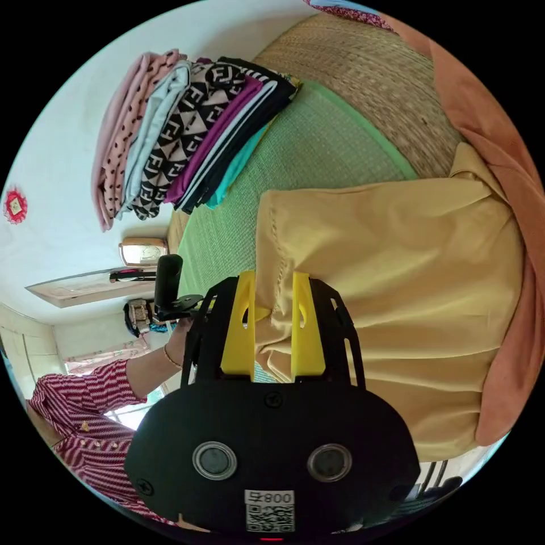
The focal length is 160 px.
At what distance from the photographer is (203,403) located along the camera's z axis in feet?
0.134

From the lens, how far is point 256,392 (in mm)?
46
